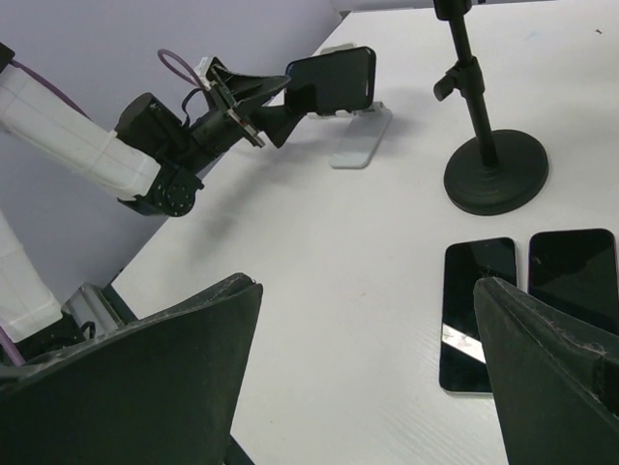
A cursor meant for the phone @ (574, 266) was placed on the black clamp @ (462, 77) by mistake. Which direction, as seen in this photo, corrects it: right or left?
Answer:
Right.
When the black clamp is dragged toward the photo's centre, which side of it trails, right or left?
Answer:
Right.
Which direction, right or left, would you tug the phone to get it nearer the middle of the image?
Answer:
Left.
